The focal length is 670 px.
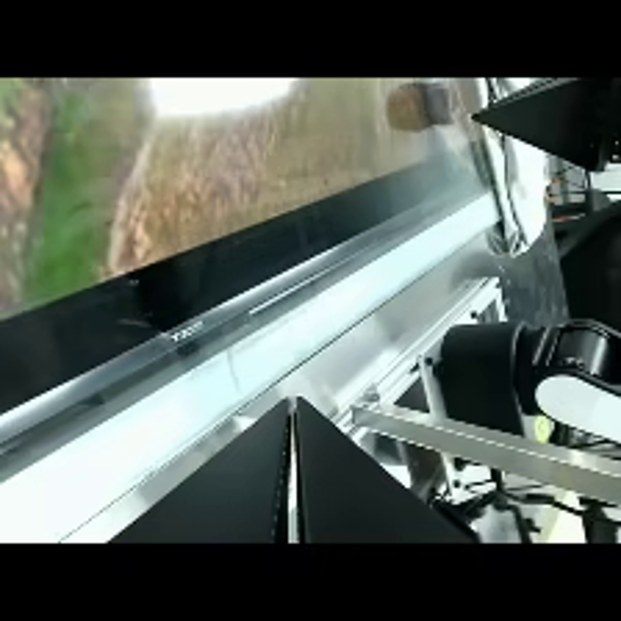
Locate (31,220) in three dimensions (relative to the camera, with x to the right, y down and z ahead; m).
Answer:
(-0.130, -0.051, 0.336)

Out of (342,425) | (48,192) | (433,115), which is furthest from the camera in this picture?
(433,115)

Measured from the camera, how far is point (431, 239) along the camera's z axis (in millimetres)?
686

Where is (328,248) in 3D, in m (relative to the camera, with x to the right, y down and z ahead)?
(0.032, -0.061, 0.553)

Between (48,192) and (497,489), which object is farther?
(497,489)

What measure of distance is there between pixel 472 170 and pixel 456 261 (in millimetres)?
143

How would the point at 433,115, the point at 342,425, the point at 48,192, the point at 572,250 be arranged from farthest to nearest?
the point at 572,250
the point at 433,115
the point at 342,425
the point at 48,192

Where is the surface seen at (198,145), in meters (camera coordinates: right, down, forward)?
(-0.059, -0.114, 0.431)

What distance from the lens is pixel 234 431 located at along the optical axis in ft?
1.403

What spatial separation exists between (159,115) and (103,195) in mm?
69

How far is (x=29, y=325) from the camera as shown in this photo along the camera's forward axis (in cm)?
33.4

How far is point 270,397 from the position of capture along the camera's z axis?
0.459m

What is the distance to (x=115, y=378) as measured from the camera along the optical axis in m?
0.370

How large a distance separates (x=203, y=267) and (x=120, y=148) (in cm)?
9.4

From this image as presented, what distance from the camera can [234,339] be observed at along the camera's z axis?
0.442 m

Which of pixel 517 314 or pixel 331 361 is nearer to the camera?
pixel 331 361

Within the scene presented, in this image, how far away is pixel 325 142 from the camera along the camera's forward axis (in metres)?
0.554

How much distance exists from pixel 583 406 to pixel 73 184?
44.0 centimetres

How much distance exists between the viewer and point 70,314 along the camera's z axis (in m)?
0.353

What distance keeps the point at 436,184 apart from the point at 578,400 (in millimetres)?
287

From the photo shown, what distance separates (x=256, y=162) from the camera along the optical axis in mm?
479

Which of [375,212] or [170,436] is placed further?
[375,212]

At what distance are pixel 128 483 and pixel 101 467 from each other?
0.021 m
